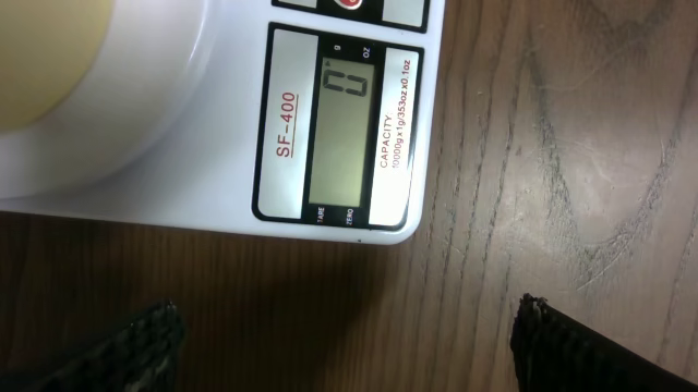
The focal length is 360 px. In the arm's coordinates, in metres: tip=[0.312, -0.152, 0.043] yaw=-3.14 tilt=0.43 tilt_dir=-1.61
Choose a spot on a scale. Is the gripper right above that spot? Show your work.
Scale: at (285, 143)
Going straight down, the gripper lands at: (347, 274)
Offset right in the image: about -0.023 m
Offset up in the image: about 0.051 m
Image right, in the arm's axes = (cos(yaw), sin(yaw)) = (cos(-3.14), sin(-3.14)) = (-1.000, -0.002)
Image up, in the arm's axes = (-sin(yaw), cos(yaw)) = (0.002, -1.000)
Move = offset right * image right + offset up * image up = -0.023 * (-1.000, -0.002) + 0.051 * (0.002, -1.000) = (0.023, -0.051) m
New position = tip + move = (0.312, -0.152) + (0.023, -0.051) = (0.335, -0.203) m
Length of the move = sqrt(0.023^2 + (-0.051)^2) = 0.056 m
Lined up (within 0.02 m)? 0.056 >= 0.02, so no
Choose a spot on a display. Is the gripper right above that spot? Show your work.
Display: at (345, 99)
Going straight down, the gripper lands at: (347, 274)
Offset right in the image: about -0.002 m
Offset up in the image: about 0.068 m
Image right, in the arm's axes = (cos(yaw), sin(yaw)) = (cos(-3.14), sin(-3.14)) = (-1.000, -0.002)
Image up, in the arm's axes = (-sin(yaw), cos(yaw)) = (0.002, -1.000)
Move = offset right * image right + offset up * image up = -0.002 * (-1.000, -0.002) + 0.068 * (0.002, -1.000) = (0.002, -0.068) m
New position = tip + move = (0.312, -0.152) + (0.002, -0.068) = (0.314, -0.220) m
Length of the move = sqrt(0.002^2 + (-0.068)^2) = 0.068 m
Lined up (within 0.02 m)? 0.068 >= 0.02, so no
